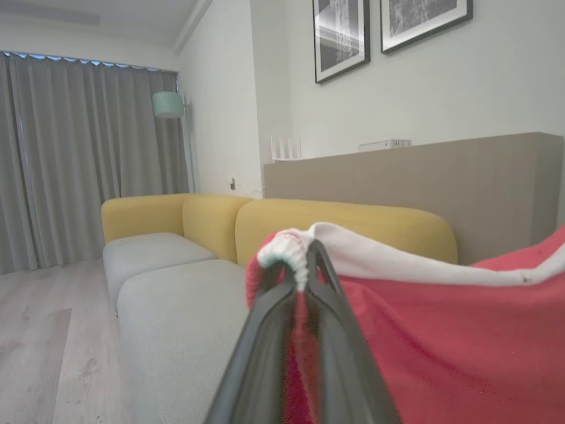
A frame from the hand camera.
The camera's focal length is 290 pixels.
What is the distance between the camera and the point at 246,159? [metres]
2.17 m
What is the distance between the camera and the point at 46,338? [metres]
1.52 m
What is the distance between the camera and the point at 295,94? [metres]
2.05 m
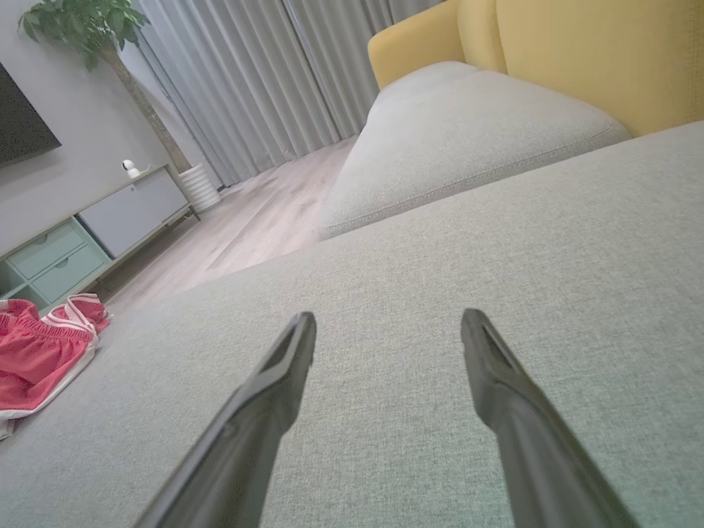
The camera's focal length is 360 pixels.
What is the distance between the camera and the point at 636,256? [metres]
0.21 m
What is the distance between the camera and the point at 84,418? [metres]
0.33 m
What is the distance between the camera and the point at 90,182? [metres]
2.77 m
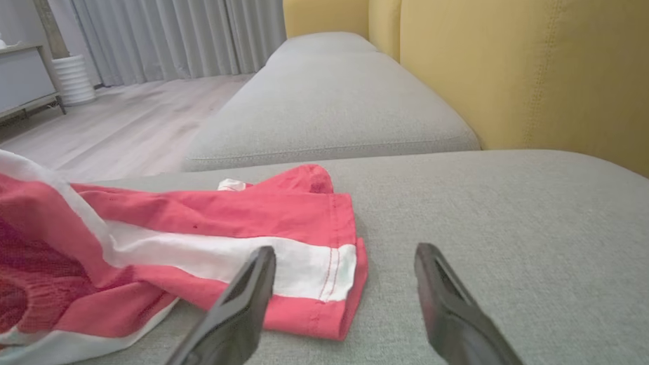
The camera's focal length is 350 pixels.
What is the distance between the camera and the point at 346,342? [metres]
0.18 m
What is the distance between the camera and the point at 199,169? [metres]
0.61 m
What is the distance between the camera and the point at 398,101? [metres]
0.72 m
